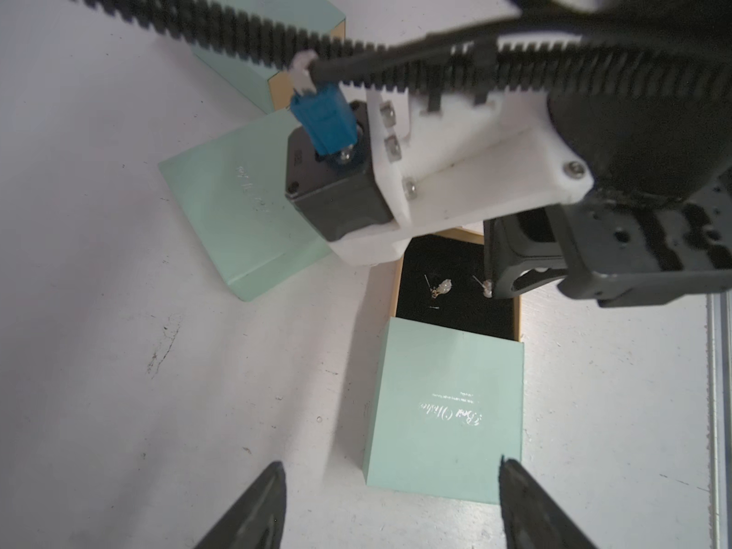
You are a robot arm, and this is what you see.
Can you tell how far the surface at (126,185) is from the camera?
a) 58 millimeters b) 221 millimeters c) 114 millimeters
b

Depth check: is the surface at (159,241) in front of the mint box @ (445,409) from the camera's point of view?
a) No b) Yes
a

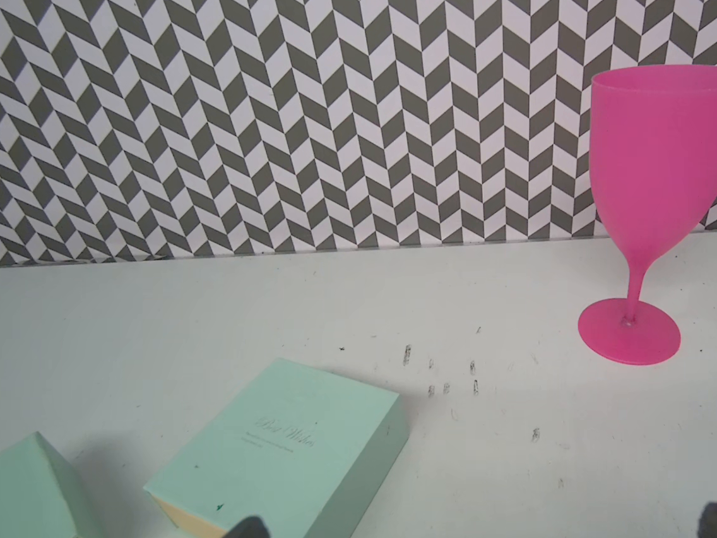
Can you tell how far the pink goblet @ (666,171) is from the camera?
a) 208 millimeters b) 123 millimeters
a

Depth check: is the surface at (461,515) in front of the surface at (433,302) from the camera's point of view?
a) No b) Yes
b

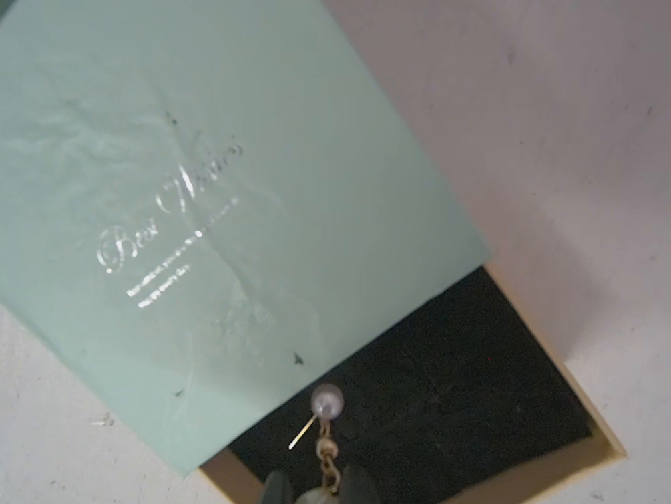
Can you tell how far the surface at (565,290) is from the camera?
a) 82 millimeters b) 142 millimeters
b

Depth check: is the surface at (130,146) in front of the surface at (569,47) from the camera's point of view?
a) No b) Yes
b

